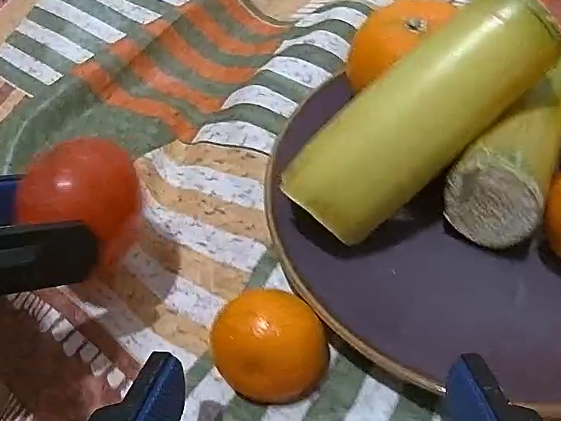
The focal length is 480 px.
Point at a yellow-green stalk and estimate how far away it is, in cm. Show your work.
Position in the image: (427, 118)
Opposite edges: (388, 71), (461, 151)
Size in the image = √((461 − 388)² + (151 − 71)²) = 108 px
Real size ≈ 3.5 cm
Depth = focal length × real size / size in the image = 480 × 3.5 / 108 = 15.6 cm
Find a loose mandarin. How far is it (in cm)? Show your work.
Position in the image: (269, 346)
Opposite edges: (230, 299), (309, 394)
Size in the image = √((309 − 230)² + (394 − 299)²) = 124 px
Real size ≈ 3.6 cm
Depth = focal length × real size / size in the image = 480 × 3.6 / 124 = 13.9 cm
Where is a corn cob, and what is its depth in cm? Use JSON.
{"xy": [513, 173], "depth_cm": 13.9}
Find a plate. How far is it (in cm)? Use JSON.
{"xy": [520, 352], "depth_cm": 13.6}
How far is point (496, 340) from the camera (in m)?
0.141
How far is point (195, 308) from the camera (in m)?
0.166
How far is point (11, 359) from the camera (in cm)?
14.6
